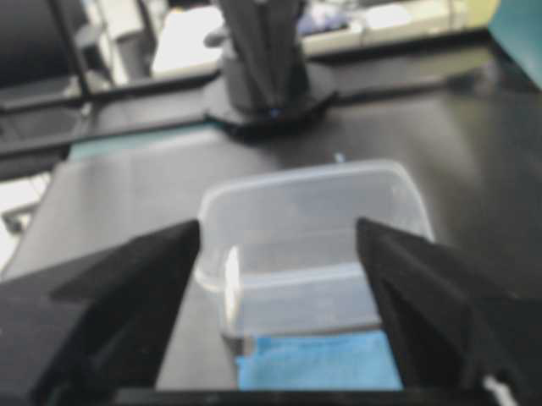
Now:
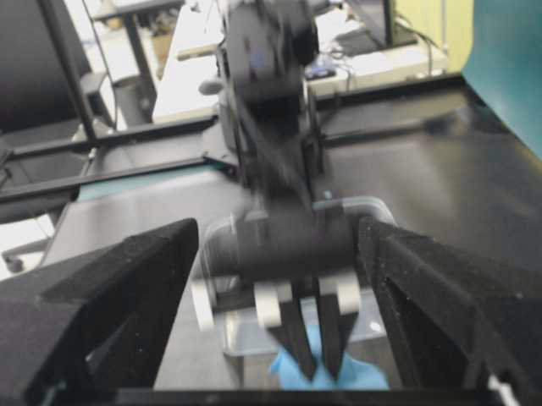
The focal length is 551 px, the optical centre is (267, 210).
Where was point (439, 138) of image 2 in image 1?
[462, 97]
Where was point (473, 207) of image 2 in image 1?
[501, 173]
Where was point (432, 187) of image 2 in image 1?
[455, 150]
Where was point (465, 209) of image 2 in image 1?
[491, 175]
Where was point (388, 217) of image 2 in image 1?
[405, 183]
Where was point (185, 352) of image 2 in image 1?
[181, 328]
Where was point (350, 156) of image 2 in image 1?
[364, 116]
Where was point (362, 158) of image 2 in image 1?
[377, 118]
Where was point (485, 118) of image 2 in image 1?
[513, 76]
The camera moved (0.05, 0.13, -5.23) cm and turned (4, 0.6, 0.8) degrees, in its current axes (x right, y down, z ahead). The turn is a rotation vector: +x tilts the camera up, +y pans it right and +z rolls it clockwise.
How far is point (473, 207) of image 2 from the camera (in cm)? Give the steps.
In image 1: (501, 173)
Lens distortion: small
Corrected for the turn = (501, 173) rotated by (-4, -0.6, -0.8) degrees = (493, 208)
Parallax in x = 493 - 473 = 20 px
Pixels from centre = 493 - 267 = 226 px
Depth = (focal length * move right - pixels from centre * move ahead) / parallax = (551 * 0.05 - 226 * (-5.23)) / 20 = (27.55 - (-1181.98)) / 20 = 1209.53 / 20 = 60.5 cm
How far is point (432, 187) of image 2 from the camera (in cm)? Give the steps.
In image 1: (455, 150)
Lens distortion: small
Corrected for the turn = (455, 150) rotated by (-4, -0.6, -0.8) degrees = (447, 186)
Parallax in x = 447 - 432 = 15 px
Pixels from centre = 447 - 267 = 180 px
Depth = (focal length * move right - pixels from centre * move ahead) / parallax = (551 * 0.05 - 180 * (-5.23)) / 15 = (27.55 - (-941.4)) / 15 = 968.95 / 15 = 64.6 cm
